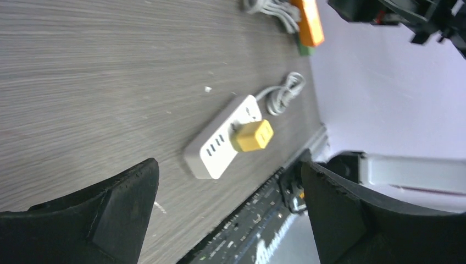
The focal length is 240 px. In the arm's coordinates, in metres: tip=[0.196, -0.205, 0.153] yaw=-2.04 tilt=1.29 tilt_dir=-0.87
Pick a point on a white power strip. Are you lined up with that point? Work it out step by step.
White power strip: at (211, 152)
Spot straight below the gripper: (115, 169)
Error right in the image ~ 0.103 m
Error up in the image ~ 0.027 m
Image right, in the arm's axes = (cos(yaw), sin(yaw)) = (cos(-2.04), sin(-2.04)) = (-0.452, -0.892)
Image up, in the arm's axes = (-sin(yaw), cos(yaw)) = (0.892, -0.452)
Move = error right * image right + error up * image up = 0.103 * (-0.452, -0.892) + 0.027 * (0.892, -0.452) = (-0.022, -0.104) m
Target = tip + move = (0.196, -0.205) + (-0.022, -0.104) = (0.174, -0.309) m
Distance to move = sqrt((-0.022)**2 + (-0.104)**2) = 0.106 m
Lined up (within 0.02 m)? 0.106 >= 0.02, so no
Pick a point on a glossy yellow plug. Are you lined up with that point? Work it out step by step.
Glossy yellow plug: at (251, 138)
Spot straight below the gripper: (115, 169)
Error right in the image ~ 0.138 m
Error up in the image ~ 0.044 m
Image right, in the arm's axes = (cos(yaw), sin(yaw)) = (cos(-2.04), sin(-2.04)) = (-0.452, -0.892)
Image up, in the arm's axes = (-sin(yaw), cos(yaw)) = (0.892, -0.452)
Move = error right * image right + error up * image up = 0.138 * (-0.452, -0.892) + 0.044 * (0.892, -0.452) = (-0.023, -0.143) m
Target = tip + move = (0.196, -0.205) + (-0.023, -0.143) = (0.173, -0.348) m
Distance to move = sqrt((-0.023)**2 + (-0.143)**2) = 0.145 m
Lined up (within 0.02 m)? 0.145 >= 0.02, so no
